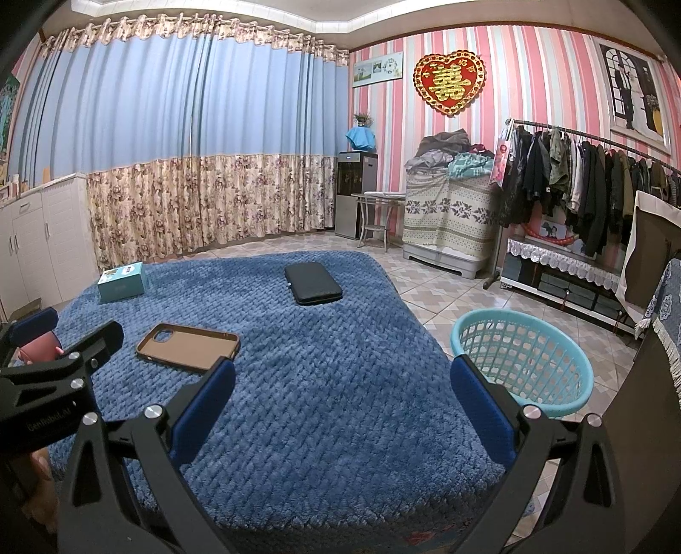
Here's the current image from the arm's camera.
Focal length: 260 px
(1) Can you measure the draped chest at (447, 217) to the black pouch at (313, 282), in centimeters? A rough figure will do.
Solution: 185 cm
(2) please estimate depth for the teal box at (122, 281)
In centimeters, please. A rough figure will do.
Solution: 40 cm
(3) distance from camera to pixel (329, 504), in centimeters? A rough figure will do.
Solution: 15 cm
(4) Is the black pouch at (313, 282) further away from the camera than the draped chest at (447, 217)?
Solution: no
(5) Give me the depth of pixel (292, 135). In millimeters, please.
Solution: 2624 mm
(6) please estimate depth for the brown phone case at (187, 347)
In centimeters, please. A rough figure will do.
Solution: 30 cm
